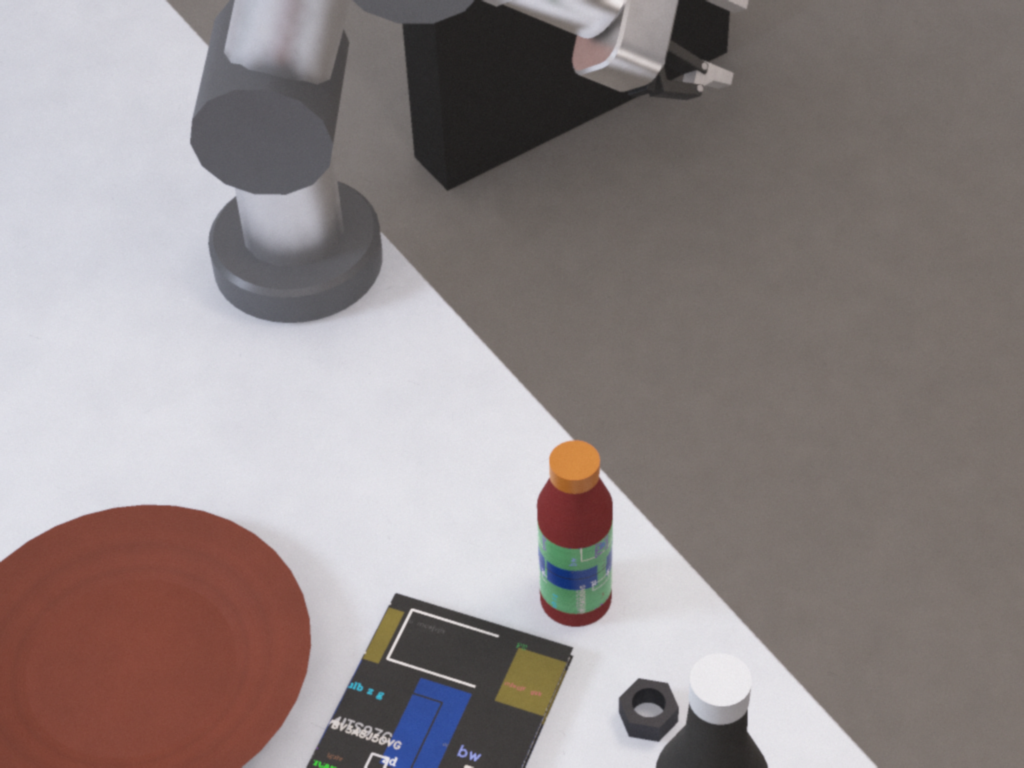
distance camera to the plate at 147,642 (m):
1.28
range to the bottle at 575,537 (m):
1.21
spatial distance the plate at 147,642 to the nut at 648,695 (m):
0.32
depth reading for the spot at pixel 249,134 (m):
1.33
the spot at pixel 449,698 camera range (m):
1.24
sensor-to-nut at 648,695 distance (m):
1.24
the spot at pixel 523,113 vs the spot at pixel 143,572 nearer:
spot at pixel 143,572
